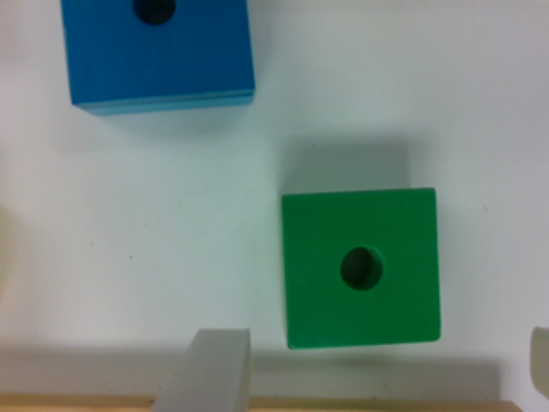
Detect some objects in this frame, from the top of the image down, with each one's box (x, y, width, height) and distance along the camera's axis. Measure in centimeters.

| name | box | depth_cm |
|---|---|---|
| blue block | [62, 0, 192, 115] | 19.8 |
| green square block | [281, 189, 160, 159] | 23.1 |

